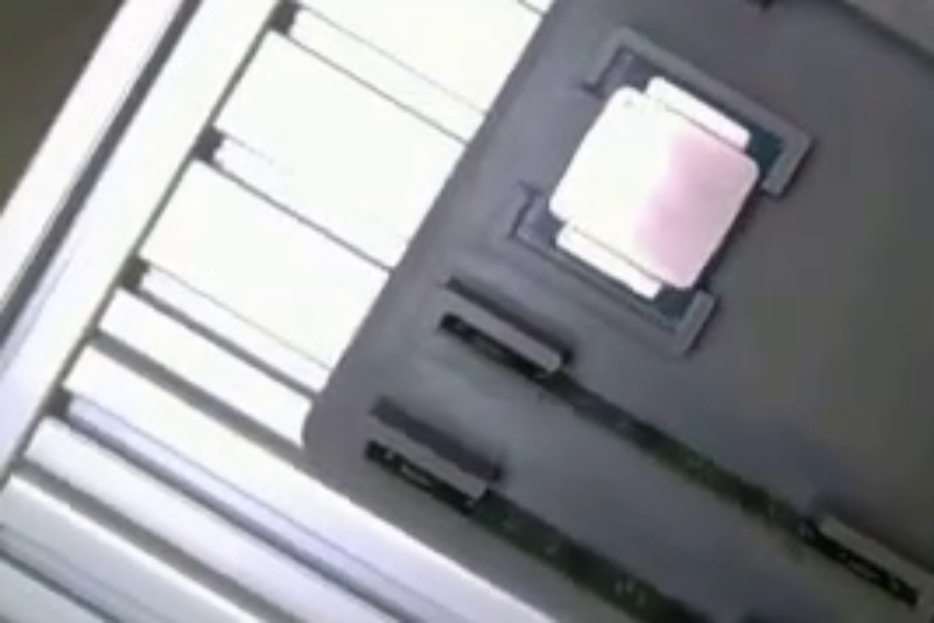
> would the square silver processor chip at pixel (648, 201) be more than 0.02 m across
Yep
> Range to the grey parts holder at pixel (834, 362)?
0.356 m
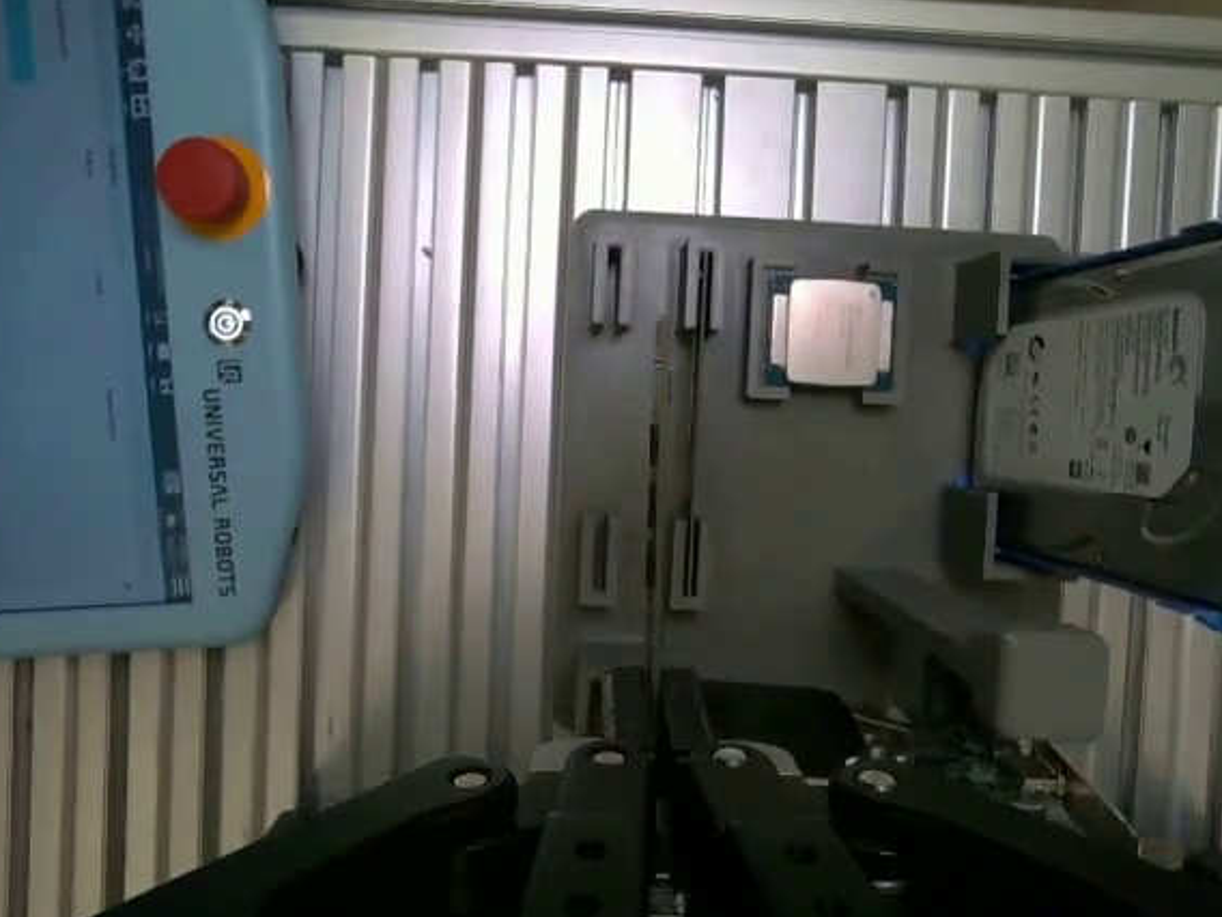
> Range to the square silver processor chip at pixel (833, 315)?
0.339 m
